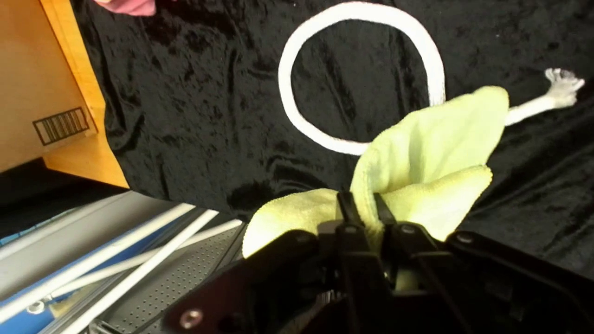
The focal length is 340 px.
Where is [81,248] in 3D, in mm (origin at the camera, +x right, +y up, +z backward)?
(-812, -301, -1277)

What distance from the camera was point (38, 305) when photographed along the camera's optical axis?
1.036 metres

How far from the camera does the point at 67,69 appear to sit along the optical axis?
54.1cm

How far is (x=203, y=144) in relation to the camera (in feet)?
1.582

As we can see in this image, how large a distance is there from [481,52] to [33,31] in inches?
23.27

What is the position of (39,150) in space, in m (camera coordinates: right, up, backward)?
(-0.388, 0.027, -0.509)

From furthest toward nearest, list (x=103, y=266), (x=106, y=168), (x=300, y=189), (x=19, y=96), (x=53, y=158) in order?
(x=103, y=266)
(x=53, y=158)
(x=106, y=168)
(x=19, y=96)
(x=300, y=189)

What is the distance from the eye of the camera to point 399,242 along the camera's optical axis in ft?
0.398

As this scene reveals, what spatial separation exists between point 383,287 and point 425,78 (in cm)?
26.6

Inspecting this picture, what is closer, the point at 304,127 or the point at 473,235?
the point at 473,235

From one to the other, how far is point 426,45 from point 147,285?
1.170 m

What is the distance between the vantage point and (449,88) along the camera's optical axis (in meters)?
0.306

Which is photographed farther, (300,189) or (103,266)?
(103,266)

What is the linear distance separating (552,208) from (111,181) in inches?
26.22

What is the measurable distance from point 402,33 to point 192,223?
1.012 m

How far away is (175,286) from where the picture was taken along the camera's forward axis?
114.2cm

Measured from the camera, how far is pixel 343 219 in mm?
143

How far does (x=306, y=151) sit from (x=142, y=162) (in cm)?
31.2

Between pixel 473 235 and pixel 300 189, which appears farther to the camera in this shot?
pixel 300 189

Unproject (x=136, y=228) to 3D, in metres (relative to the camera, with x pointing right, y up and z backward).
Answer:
(-0.482, -0.180, -1.015)

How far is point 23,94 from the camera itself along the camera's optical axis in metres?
0.488

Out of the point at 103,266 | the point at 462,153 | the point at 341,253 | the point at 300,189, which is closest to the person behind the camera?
the point at 341,253

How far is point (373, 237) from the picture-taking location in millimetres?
143
